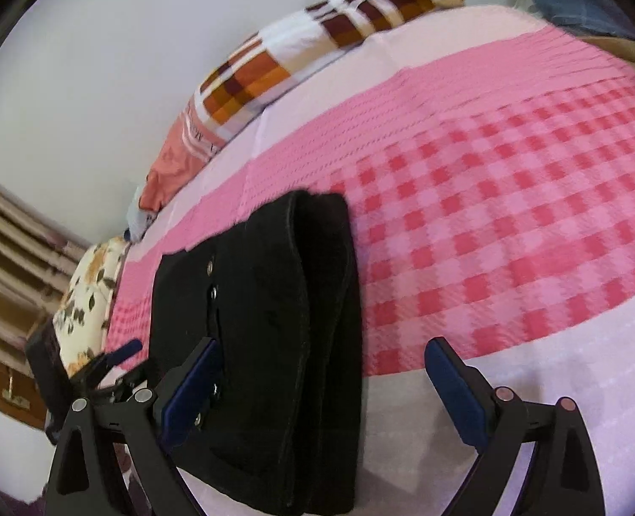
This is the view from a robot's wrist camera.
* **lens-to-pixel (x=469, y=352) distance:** 10.3 cm.
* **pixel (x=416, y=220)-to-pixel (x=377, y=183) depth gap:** 3.3 cm.
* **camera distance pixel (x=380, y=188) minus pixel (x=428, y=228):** 3.6 cm.
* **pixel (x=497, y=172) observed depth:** 12.9 cm.
